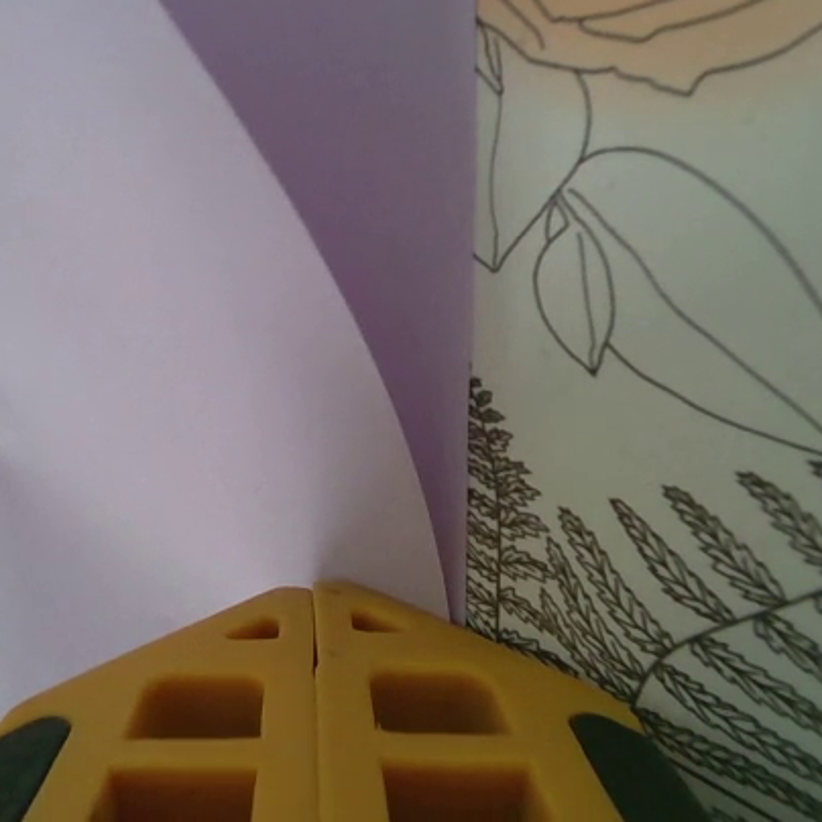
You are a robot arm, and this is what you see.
Depth aside, aligning with the paper at 173,253 needs a move of 1.7 centimeters left and 4.0 centimeters up.
Depth-wise, along the approach, the paper at 173,253 lies in front of the fingers by 1.7 centimeters.
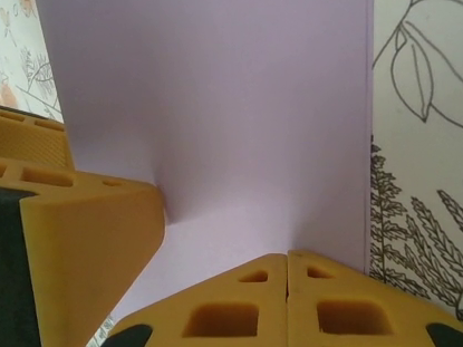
Depth aside, aligning with the paper at 206,15 needs a move of 1.6 centimeters left and 5.2 centimeters up.
Depth-wise, along the approach, the paper at 206,15 lies in front of the fingers by 1.6 centimeters.
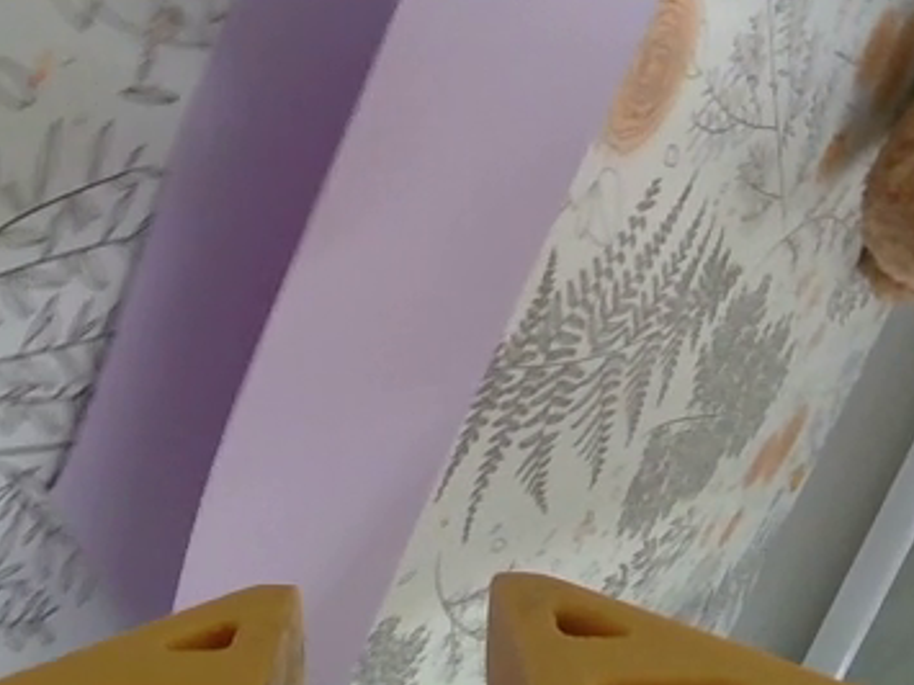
Depth aside, aligning with the lavender sheet at 387,225 needs a move of 0.1 centimeters left and 0.5 centimeters up.
Depth-wise, along the approach, the lavender sheet at 387,225 lies in front of the fingers by 8.1 centimeters.
